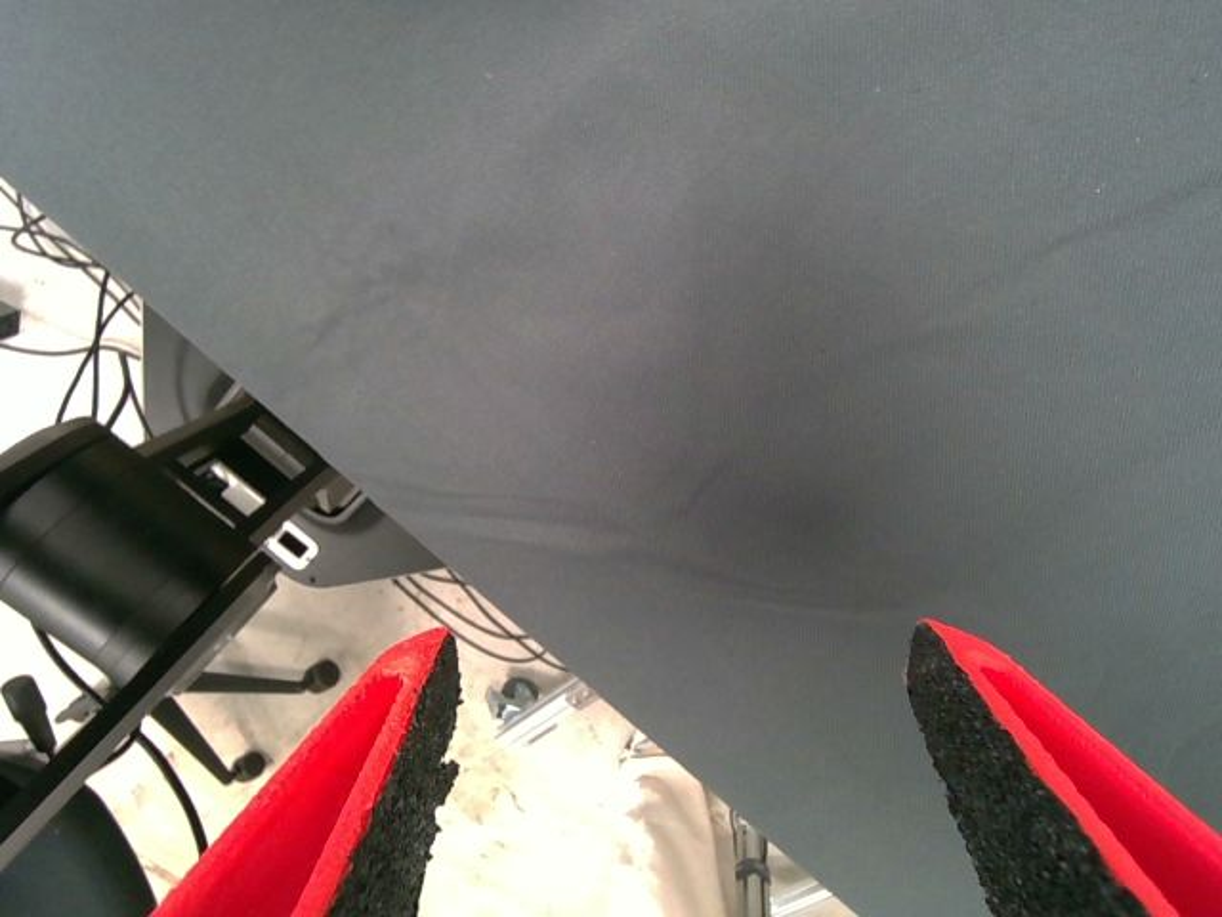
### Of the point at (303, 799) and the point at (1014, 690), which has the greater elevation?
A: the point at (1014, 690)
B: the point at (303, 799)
B

